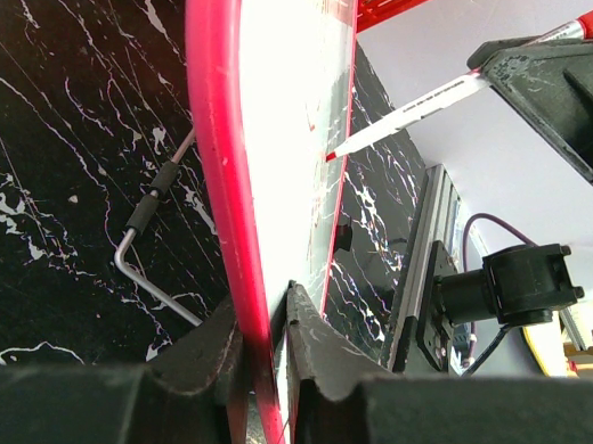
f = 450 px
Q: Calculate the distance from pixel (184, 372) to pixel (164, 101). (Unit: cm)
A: 26.8 centimeters
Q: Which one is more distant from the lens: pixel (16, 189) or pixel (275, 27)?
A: pixel (16, 189)
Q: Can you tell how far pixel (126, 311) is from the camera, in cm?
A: 23.6 centimeters
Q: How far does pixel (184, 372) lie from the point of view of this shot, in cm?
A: 7.5 centimeters
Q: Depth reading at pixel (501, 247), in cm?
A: 86.1 centimeters
